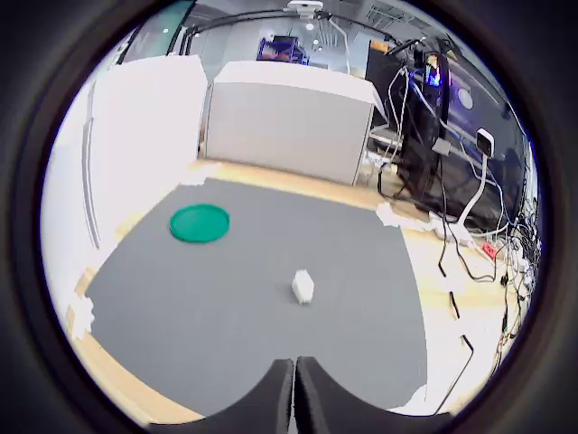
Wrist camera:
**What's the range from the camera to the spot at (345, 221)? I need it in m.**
0.386 m

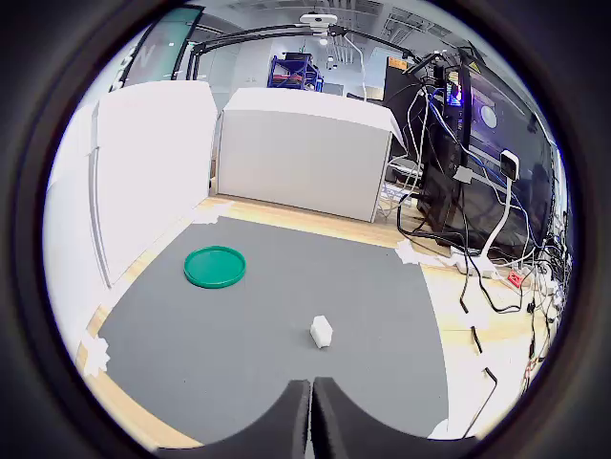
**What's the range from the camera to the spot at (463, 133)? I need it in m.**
0.378 m

